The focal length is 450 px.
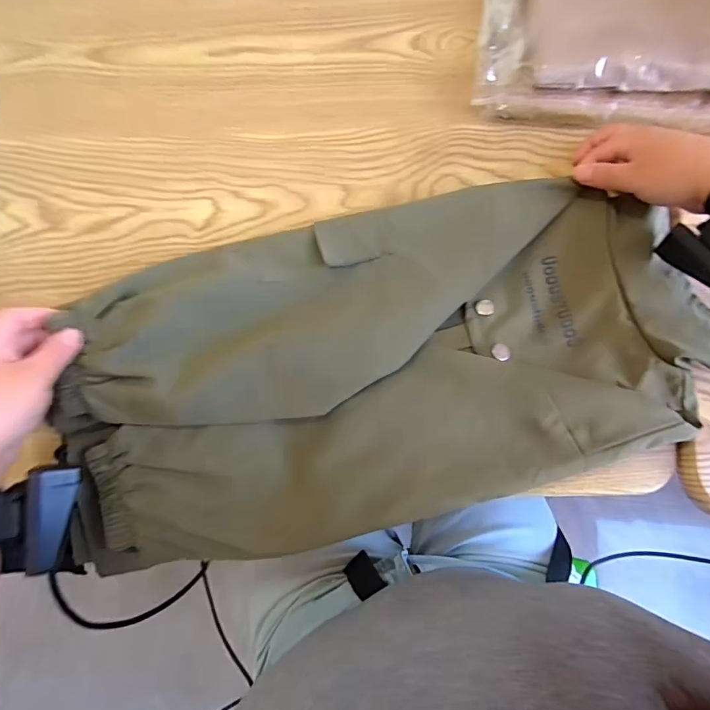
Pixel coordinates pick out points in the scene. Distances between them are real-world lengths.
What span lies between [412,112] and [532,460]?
356 mm

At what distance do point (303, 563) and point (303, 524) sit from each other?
0.256m

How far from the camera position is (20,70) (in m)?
0.516

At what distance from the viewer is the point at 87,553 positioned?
36.4cm

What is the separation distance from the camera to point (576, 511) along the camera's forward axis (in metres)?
1.044

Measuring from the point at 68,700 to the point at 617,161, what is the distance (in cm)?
140.9

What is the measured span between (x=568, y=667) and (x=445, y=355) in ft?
0.750

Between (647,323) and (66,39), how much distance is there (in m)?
0.666

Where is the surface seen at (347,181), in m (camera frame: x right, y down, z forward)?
(-0.006, -0.170, 0.446)

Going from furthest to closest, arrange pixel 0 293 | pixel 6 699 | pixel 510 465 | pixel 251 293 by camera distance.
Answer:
pixel 6 699 → pixel 0 293 → pixel 251 293 → pixel 510 465

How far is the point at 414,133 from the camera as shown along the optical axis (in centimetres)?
45.1

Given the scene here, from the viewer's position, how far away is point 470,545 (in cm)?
52.2

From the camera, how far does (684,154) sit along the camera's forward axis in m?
0.326

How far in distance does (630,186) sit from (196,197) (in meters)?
0.394

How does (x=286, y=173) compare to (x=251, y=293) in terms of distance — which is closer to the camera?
(x=251, y=293)

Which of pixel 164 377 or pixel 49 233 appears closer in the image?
pixel 164 377

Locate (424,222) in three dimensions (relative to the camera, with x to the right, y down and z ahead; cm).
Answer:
(6.0, -11.3, 38.3)

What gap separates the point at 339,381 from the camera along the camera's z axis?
359 mm

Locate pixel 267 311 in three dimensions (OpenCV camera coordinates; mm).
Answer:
(-71, -35, 373)

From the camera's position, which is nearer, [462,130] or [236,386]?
[236,386]

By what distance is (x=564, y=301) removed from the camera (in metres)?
0.379

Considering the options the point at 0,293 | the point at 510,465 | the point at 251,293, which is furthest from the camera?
the point at 0,293

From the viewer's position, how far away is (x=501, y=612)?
0.242m
